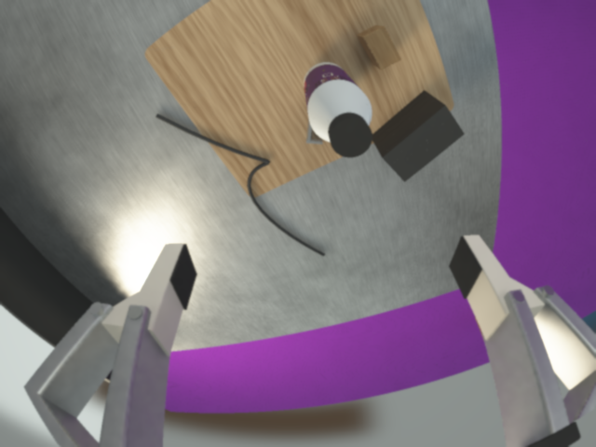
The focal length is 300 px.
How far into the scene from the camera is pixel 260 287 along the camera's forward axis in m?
0.566

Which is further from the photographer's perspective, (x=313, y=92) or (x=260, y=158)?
(x=260, y=158)

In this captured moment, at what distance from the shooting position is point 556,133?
122.1 cm

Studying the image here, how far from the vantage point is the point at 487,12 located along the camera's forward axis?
0.817 feet

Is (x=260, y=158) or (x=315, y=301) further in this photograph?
(x=315, y=301)

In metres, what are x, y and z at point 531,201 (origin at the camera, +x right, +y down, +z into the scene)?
(1.558, -0.146, 1.545)

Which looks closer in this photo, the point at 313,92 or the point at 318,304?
the point at 313,92

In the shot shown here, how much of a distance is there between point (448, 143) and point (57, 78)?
52.8cm

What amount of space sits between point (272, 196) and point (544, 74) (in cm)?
161.2

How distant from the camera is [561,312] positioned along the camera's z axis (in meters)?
0.065

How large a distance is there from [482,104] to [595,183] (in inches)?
90.87

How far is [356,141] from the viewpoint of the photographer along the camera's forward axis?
0.196 metres

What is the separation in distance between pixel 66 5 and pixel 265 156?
0.359 metres

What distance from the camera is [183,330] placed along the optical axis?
68.4cm

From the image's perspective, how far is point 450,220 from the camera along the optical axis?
46.5cm

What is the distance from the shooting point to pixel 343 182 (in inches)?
16.40

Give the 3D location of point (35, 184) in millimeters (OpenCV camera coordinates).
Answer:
(-484, -71, 392)
